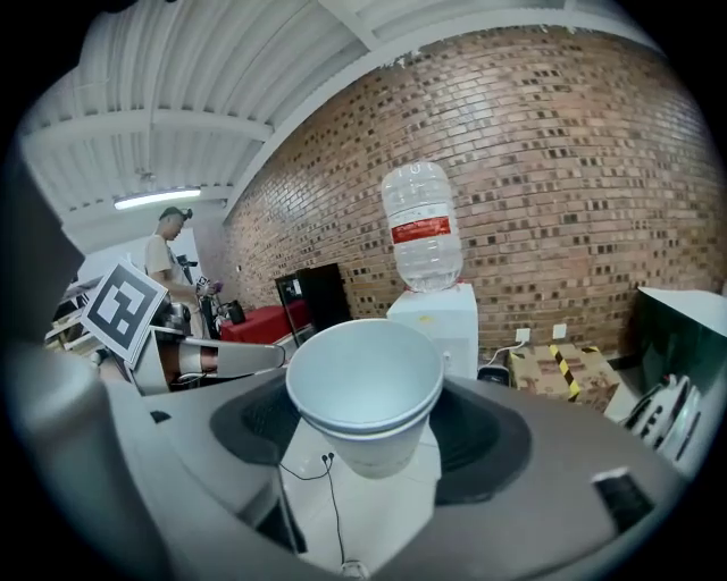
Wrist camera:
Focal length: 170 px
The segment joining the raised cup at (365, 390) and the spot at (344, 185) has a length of one thousand three hundred thirty millimetres.
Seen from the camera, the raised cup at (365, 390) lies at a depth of ninety-four millimetres.
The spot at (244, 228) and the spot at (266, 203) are eight hundred twenty millimetres apart.
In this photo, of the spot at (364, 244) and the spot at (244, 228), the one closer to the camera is the spot at (364, 244).
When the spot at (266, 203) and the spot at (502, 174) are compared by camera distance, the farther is the spot at (266, 203).
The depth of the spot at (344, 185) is one thousand one hundred thirty-three millimetres.
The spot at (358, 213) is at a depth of one thousand one hundred fifty-three millimetres.
